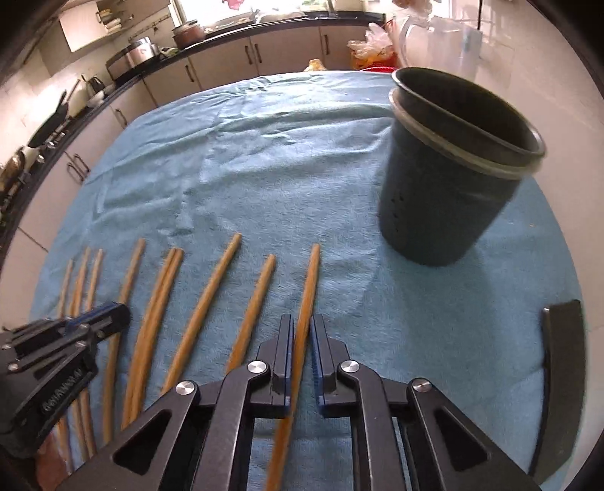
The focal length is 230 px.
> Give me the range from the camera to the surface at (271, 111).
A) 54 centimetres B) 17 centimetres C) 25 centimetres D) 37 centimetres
C) 25 centimetres
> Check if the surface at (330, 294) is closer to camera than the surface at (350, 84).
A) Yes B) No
A) Yes
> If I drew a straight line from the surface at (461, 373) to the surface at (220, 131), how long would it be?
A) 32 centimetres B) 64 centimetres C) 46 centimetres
A) 32 centimetres
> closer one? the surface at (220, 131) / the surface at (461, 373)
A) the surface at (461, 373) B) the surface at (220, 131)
A) the surface at (461, 373)
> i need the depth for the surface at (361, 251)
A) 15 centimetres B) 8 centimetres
A) 15 centimetres
